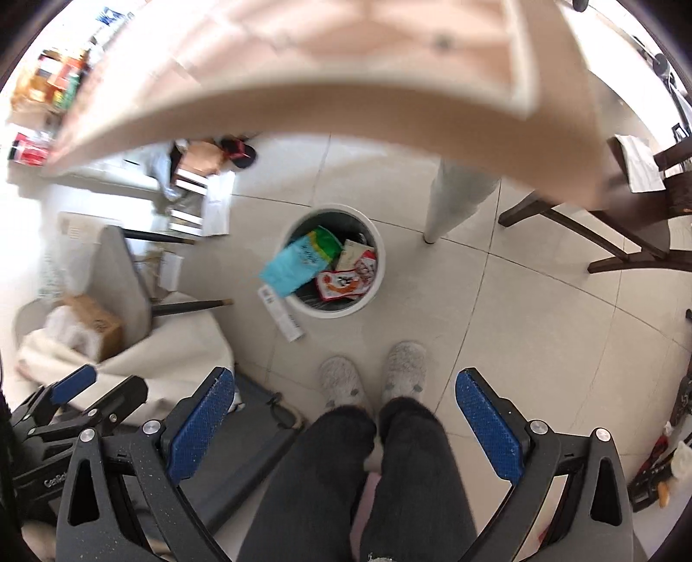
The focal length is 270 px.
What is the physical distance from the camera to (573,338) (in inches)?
25.68

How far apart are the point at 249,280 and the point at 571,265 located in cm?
113.7

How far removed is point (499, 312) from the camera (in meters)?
0.726

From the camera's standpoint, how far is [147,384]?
1.667ft

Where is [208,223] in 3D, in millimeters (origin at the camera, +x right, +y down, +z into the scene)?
(-545, -272, 950)

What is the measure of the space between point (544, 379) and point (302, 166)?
1.124m

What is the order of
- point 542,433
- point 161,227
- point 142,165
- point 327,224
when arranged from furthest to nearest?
point 161,227 > point 142,165 > point 327,224 > point 542,433

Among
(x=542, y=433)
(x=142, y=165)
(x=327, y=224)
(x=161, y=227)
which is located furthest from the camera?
(x=161, y=227)

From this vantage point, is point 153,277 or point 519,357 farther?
point 153,277

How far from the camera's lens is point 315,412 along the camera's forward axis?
0.890 metres

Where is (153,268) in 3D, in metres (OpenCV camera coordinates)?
(-0.900, -0.107, 1.026)

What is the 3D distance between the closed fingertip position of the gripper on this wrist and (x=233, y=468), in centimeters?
66.4

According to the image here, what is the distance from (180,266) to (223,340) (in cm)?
45.8

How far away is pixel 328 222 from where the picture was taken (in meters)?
0.650

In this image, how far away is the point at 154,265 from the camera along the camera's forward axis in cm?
103.0

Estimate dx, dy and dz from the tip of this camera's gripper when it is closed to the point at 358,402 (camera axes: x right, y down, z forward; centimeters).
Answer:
(3.9, 29.1, 61.4)

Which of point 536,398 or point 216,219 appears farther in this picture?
point 216,219

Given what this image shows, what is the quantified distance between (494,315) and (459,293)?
13.5 centimetres

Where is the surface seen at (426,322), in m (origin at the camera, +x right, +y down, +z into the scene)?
(0.247, 0.094, 0.789)

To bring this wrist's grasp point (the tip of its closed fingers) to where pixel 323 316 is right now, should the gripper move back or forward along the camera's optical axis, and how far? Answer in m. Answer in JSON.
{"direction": "forward", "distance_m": 0.463}

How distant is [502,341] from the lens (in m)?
0.725

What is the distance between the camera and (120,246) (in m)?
0.569

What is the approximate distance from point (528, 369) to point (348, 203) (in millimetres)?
812

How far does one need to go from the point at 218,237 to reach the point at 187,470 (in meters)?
1.050

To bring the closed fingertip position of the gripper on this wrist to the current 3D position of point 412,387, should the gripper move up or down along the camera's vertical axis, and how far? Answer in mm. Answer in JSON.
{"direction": "down", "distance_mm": 236}

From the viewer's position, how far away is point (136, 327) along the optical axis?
0.542 metres

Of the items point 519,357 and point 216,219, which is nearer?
point 519,357
